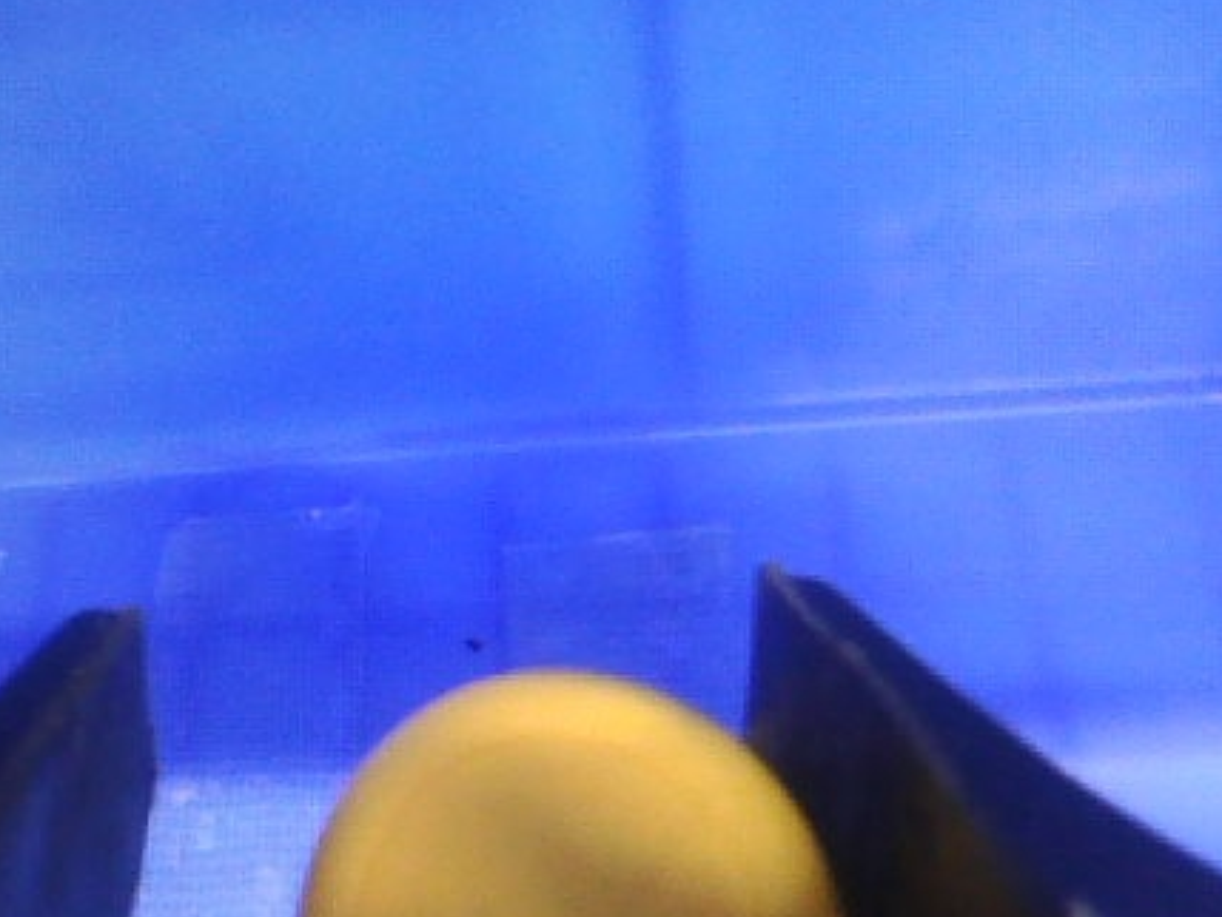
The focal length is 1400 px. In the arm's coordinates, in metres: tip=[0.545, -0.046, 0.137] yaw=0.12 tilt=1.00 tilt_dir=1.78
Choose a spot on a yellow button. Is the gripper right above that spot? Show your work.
Yellow button: pixel (571, 861)
Going straight down, the gripper lands at: (454, 699)
Error right in the picture ~ 0.009 m
Error up in the picture ~ -0.016 m
Picture right, in the arm's axes = (cos(yaw), sin(yaw)) = (cos(0.12), sin(0.12)) = (0.993, 0.120)
Picture up, in the arm's axes = (-sin(yaw), cos(yaw)) = (-0.120, 0.993)
Move = error right * picture right + error up * picture up = 0.009 * (0.993, 0.120) + (-0.016) * (-0.120, 0.993) = (0.011, -0.015) m
Goal = tip + move = (0.545, -0.046) + (0.011, -0.015) = (0.556, -0.061) m
Length of the move = sqrt(0.011**2 + (-0.015)**2) = 0.019 m
Lined up (within 0.02 m)? 0.019 < 0.02, so yes
